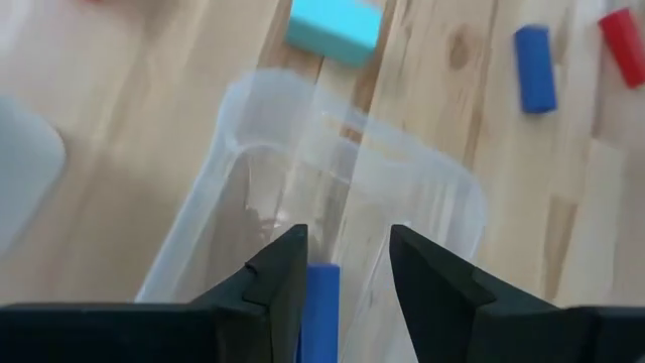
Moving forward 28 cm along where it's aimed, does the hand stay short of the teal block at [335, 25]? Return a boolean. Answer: false
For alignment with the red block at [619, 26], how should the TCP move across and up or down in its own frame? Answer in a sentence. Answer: The in-plane displacement from the gripper axis to the red block at [619, 26] amounts to 28.3 cm to the right and 9.3 cm up.
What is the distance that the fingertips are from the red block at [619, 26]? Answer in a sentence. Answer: I estimate 39.8 cm.
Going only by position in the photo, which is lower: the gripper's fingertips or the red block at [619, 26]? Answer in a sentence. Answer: The gripper's fingertips are lower in the photo.
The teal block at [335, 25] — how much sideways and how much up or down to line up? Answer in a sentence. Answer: You'd go 0.4 cm to the left and 8.1 cm up.
